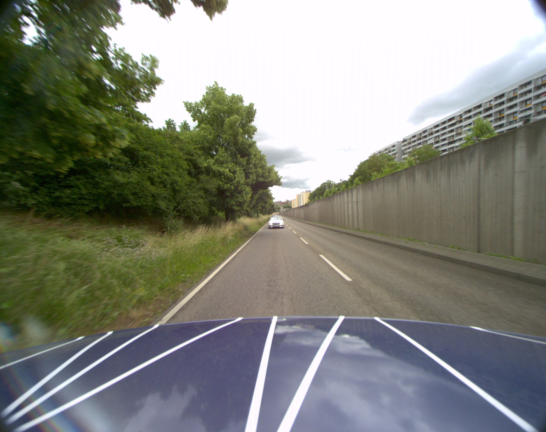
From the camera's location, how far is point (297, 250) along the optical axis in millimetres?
9050

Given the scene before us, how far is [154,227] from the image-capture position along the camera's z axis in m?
8.90

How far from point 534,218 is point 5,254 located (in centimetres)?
1140

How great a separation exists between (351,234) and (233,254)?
867cm

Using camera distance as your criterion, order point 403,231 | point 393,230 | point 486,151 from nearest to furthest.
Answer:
point 486,151
point 403,231
point 393,230

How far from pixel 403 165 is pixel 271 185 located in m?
40.5

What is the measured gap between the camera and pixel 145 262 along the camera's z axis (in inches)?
203

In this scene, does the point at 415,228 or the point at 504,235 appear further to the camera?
the point at 415,228

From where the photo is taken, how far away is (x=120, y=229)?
24.6 ft

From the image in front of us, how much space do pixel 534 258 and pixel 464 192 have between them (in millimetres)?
2364

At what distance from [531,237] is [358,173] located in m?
67.0

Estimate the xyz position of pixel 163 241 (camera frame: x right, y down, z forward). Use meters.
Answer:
(-4.17, 0.98, 7.56)

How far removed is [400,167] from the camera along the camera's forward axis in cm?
4250

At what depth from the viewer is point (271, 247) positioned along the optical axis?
34.6ft

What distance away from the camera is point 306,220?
130 ft

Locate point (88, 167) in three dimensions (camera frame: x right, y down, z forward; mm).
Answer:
(-2853, -749, 3112)

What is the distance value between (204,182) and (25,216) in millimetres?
6921

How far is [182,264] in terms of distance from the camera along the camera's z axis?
574 centimetres

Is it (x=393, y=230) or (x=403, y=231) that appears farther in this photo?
(x=393, y=230)

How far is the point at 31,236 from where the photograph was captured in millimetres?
4996

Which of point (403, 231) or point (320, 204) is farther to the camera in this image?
point (320, 204)

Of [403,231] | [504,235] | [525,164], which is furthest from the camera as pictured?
[403,231]

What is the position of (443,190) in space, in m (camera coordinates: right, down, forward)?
(6.12, -0.91, 7.01)
